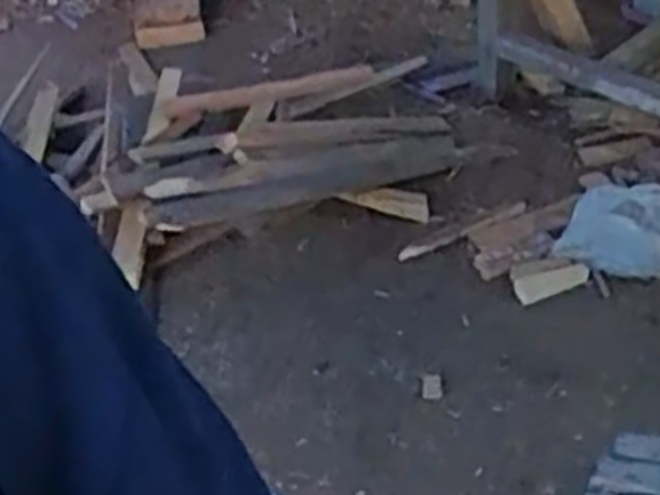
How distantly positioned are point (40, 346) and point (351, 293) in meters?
1.55

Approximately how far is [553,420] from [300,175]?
68.4cm

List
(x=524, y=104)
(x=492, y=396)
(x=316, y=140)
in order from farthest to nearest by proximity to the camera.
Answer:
(x=524, y=104) → (x=316, y=140) → (x=492, y=396)

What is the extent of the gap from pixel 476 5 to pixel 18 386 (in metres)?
2.31

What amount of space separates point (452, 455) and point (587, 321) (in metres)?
0.34

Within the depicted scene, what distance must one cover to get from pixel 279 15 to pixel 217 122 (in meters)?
0.72

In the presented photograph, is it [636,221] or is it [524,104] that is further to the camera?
[524,104]

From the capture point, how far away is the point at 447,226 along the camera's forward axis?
1.85 metres

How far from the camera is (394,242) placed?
184.3 cm

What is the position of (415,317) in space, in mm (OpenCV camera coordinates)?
(146, 119, 1728)

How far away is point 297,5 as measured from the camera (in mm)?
2755

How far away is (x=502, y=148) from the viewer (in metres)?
2.07

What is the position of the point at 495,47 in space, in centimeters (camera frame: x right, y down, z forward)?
(37.0, -44.5, 227.8)

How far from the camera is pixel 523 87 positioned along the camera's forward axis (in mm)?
2158

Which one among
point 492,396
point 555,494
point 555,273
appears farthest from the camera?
point 555,273

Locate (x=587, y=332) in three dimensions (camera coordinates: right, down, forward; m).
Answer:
(0.414, 0.137, 1.627)

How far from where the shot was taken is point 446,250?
1800 mm

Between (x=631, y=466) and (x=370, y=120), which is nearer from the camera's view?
(x=631, y=466)

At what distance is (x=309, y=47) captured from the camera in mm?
2624

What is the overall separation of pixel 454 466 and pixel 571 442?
0.17 m

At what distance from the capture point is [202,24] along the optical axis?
2.58 m

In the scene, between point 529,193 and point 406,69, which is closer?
point 529,193

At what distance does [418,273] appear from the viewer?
5.908 ft
